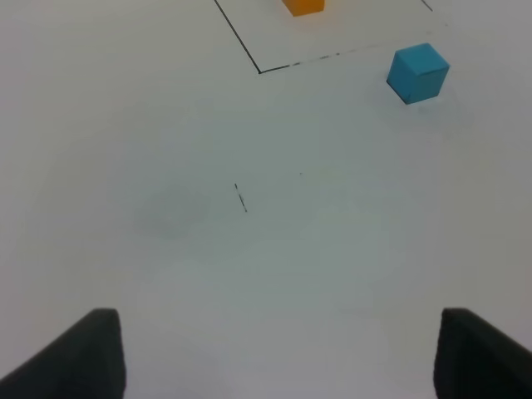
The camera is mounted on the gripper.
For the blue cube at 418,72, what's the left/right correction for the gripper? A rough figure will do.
right: 6 in
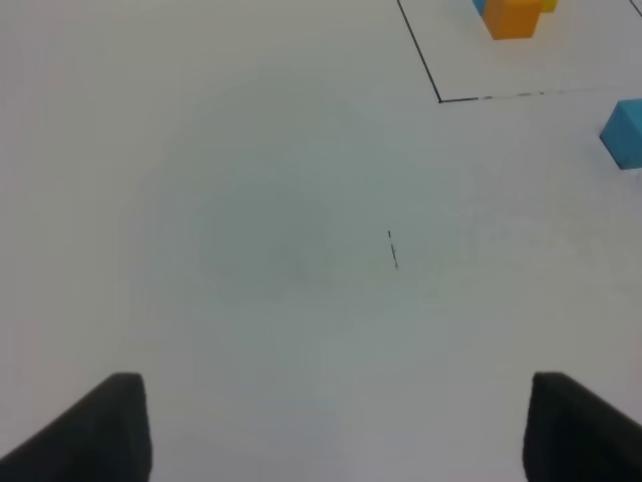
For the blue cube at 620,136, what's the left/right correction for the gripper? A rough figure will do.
right: 9 in
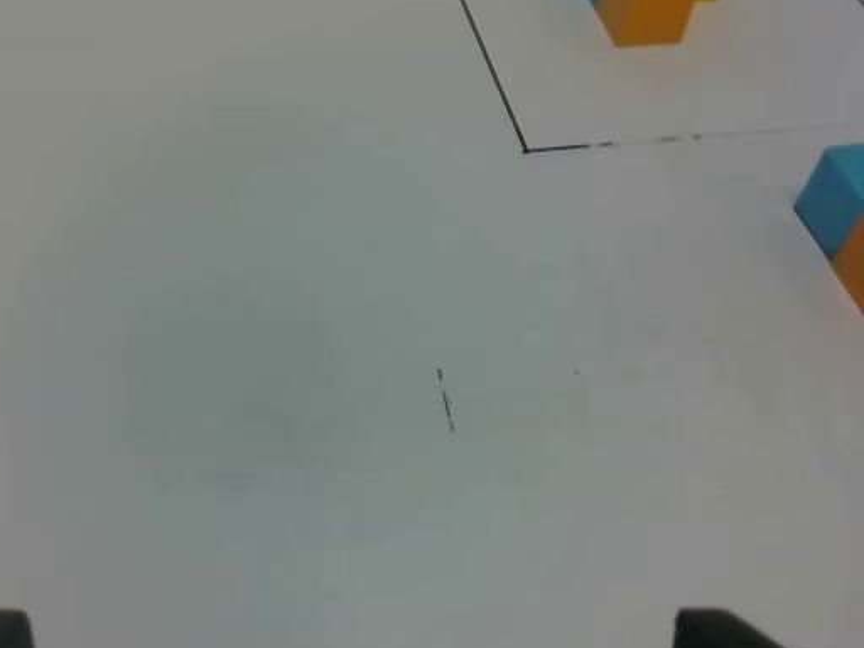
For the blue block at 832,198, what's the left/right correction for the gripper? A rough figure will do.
right: 9 in
